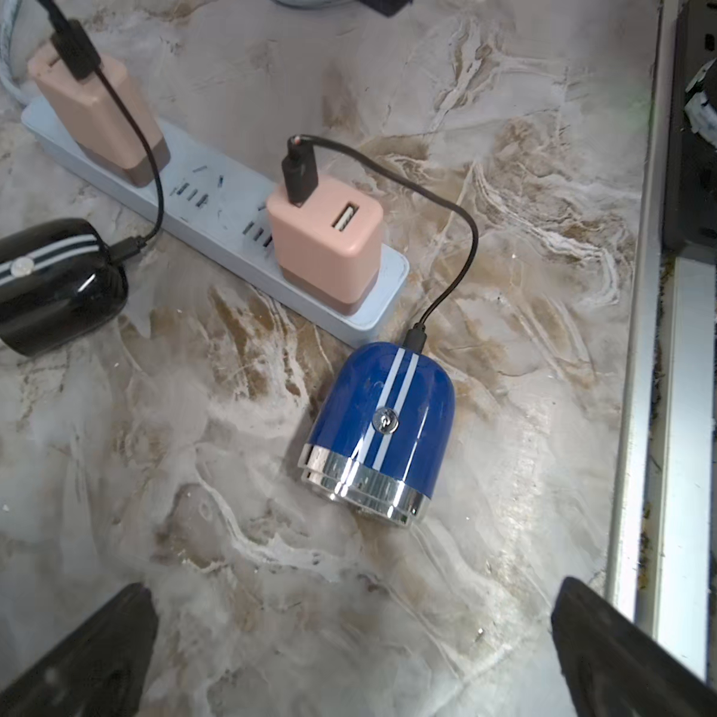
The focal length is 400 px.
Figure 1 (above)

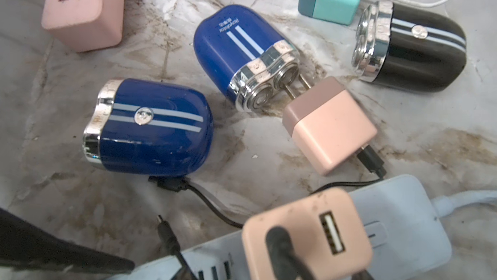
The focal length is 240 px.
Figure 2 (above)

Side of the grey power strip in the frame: right.
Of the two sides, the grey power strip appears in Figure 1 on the left.
